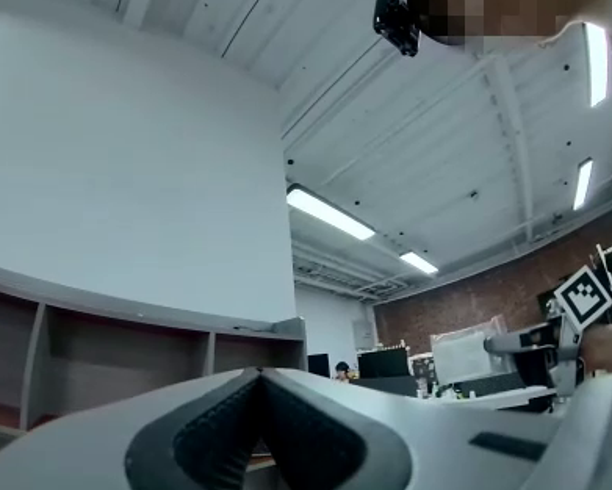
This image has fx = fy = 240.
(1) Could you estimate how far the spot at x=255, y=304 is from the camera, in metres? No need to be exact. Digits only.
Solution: 0.68
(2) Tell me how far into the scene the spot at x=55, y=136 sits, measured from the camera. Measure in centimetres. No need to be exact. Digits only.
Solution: 40
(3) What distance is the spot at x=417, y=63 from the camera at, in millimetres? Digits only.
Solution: 1477
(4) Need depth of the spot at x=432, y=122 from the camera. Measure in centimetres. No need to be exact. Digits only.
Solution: 196
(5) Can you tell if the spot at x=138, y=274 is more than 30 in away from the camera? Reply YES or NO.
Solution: NO
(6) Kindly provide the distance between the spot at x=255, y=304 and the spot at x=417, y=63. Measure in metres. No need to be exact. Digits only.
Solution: 1.98
